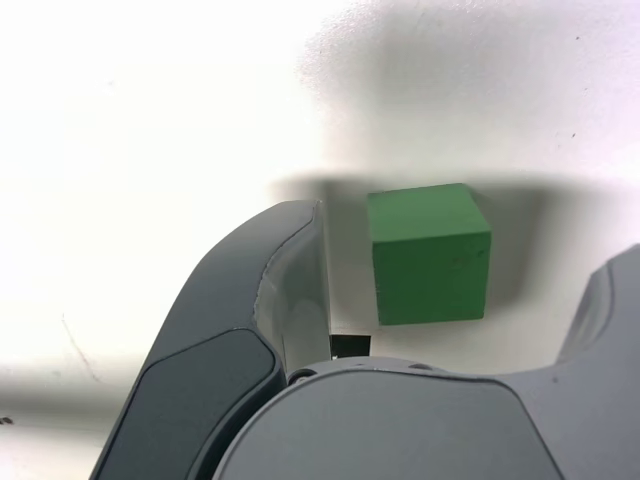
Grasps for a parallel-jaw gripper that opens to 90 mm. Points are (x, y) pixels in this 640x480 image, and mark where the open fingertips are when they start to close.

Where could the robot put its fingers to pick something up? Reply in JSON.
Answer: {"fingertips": [[345, 245], [496, 231]]}

